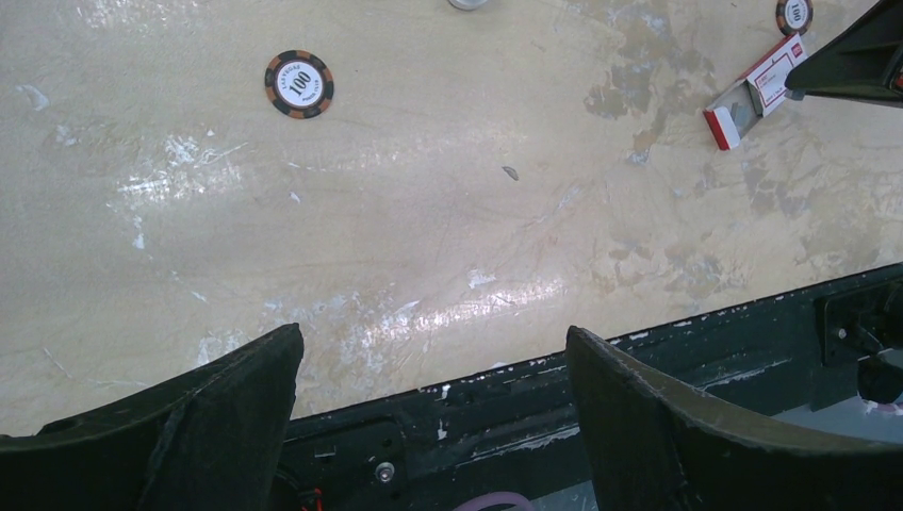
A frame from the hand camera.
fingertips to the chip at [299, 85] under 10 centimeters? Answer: Nope.
